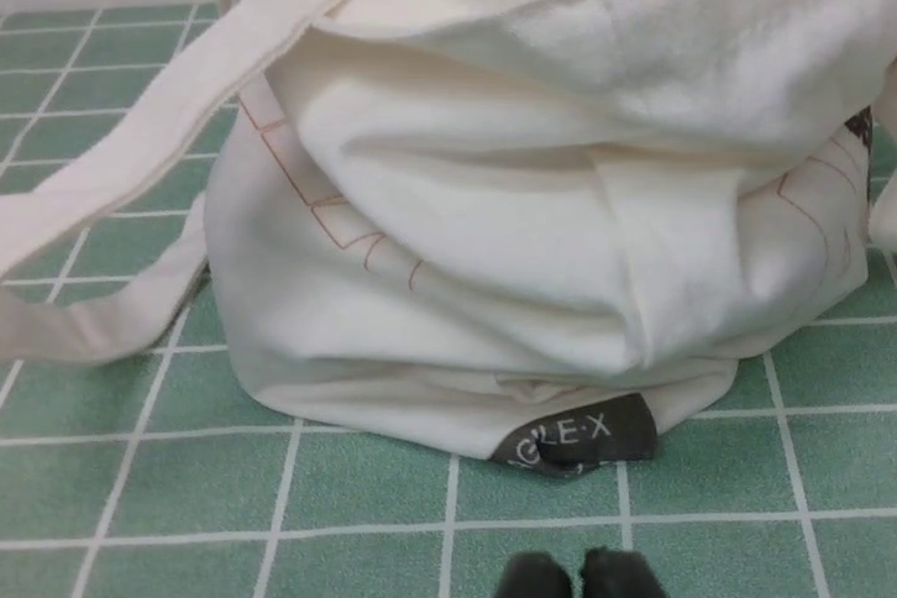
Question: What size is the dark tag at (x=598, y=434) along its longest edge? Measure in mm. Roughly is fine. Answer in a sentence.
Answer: From one end to the other, the dark tag at (x=598, y=434) is roughly 45 millimeters.

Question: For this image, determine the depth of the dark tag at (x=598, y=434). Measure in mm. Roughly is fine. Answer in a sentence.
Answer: The camera is separated from the dark tag at (x=598, y=434) by 296 millimeters.

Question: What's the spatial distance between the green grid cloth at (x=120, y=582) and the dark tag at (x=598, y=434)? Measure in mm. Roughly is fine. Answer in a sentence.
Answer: The actual distance between the green grid cloth at (x=120, y=582) and the dark tag at (x=598, y=434) is close to 128 millimeters.

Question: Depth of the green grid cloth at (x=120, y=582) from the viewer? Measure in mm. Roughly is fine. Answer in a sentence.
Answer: The range from the camera to the green grid cloth at (x=120, y=582) is 285 millimeters.

